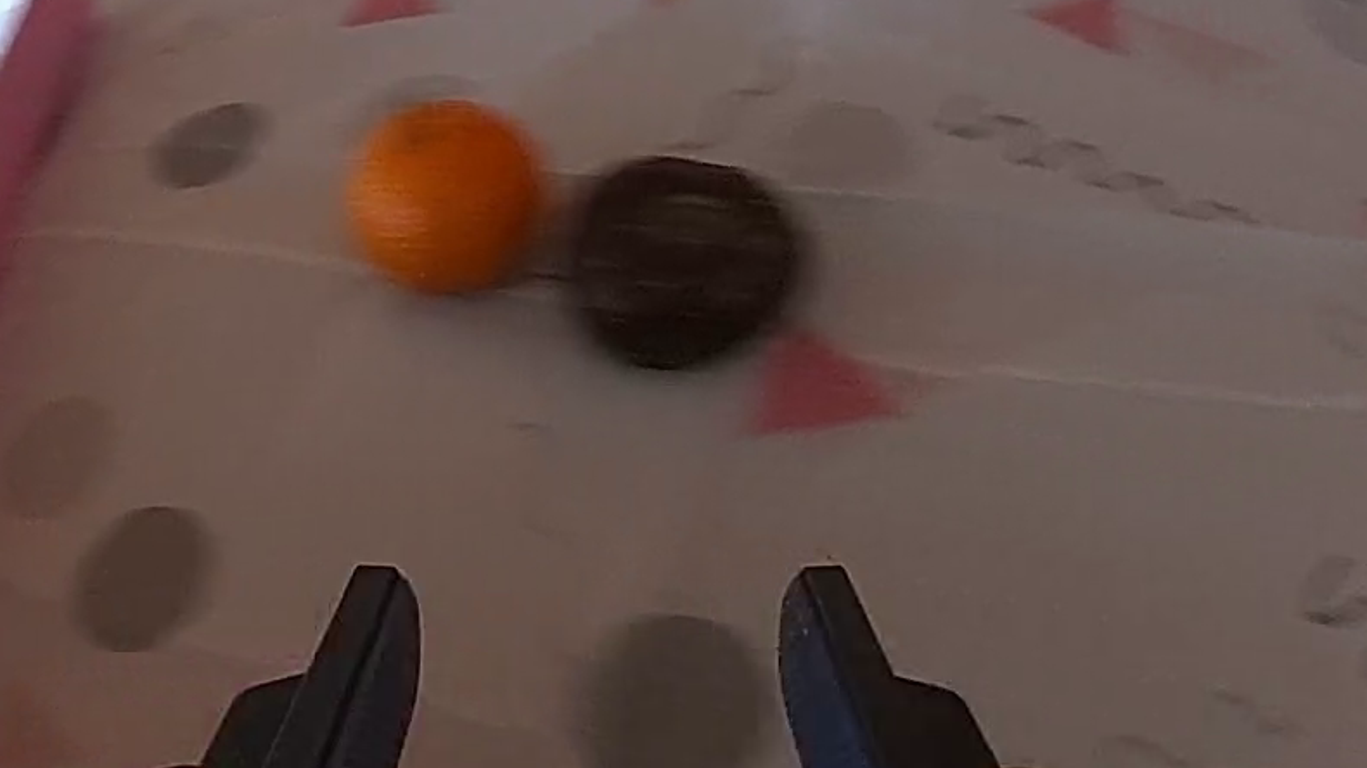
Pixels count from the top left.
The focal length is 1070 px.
Which side of the dark round fruit @ <682, 253>, left or right in the image, would need padding to protect it from a sideways knock against the orange @ <450, 175>?
(1) left
(2) right
1
If the robot kept only the left half of the image, would the orange @ <450, 175> still be visible?
(1) yes
(2) no
1
